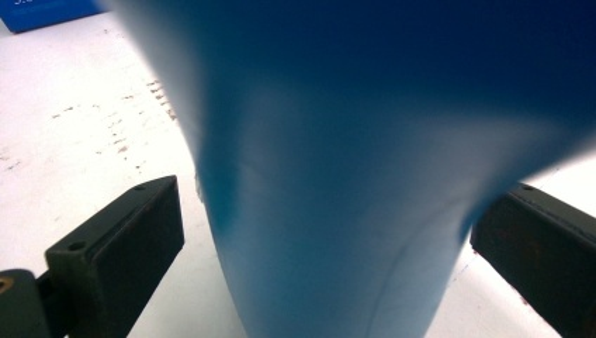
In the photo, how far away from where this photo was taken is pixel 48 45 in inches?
12.35

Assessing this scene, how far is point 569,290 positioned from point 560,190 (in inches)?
6.04

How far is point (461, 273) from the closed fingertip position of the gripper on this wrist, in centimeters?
9.1

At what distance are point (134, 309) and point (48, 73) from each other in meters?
0.303

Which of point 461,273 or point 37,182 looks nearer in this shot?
point 461,273

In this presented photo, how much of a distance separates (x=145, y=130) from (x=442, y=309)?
216 mm

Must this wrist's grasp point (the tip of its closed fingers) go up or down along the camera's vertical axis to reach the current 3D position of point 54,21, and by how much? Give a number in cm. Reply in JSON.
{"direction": "up", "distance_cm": 17.2}

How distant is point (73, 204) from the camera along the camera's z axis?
178 millimetres

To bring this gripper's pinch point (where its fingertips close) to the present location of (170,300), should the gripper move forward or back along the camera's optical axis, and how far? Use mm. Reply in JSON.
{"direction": "forward", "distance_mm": 29}

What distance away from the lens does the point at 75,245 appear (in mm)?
62

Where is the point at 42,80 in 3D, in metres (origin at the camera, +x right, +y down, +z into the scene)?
(-0.226, -0.077, 0.269)

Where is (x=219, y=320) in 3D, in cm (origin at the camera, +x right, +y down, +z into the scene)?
(-3.4, 6.7, 13.5)

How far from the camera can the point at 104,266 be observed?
6.2 centimetres

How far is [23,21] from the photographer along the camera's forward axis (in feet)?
1.075

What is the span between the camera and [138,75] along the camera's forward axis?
0.894 feet

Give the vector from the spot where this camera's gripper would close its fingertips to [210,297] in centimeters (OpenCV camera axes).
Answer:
(-4.9, 5.4, 2.9)

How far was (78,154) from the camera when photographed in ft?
0.678

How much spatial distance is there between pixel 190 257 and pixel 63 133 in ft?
0.496

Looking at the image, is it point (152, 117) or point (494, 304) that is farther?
point (152, 117)

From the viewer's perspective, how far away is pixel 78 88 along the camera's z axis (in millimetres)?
260

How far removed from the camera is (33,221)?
0.560 ft

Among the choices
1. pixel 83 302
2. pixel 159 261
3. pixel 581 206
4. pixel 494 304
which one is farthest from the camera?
pixel 581 206

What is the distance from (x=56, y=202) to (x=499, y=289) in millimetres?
244

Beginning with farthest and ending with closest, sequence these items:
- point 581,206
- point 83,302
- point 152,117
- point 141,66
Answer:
point 141,66, point 152,117, point 581,206, point 83,302

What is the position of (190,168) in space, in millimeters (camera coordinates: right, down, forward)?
(-69, 0, 197)

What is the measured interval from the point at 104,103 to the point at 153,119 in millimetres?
52

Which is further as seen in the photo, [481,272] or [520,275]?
[481,272]
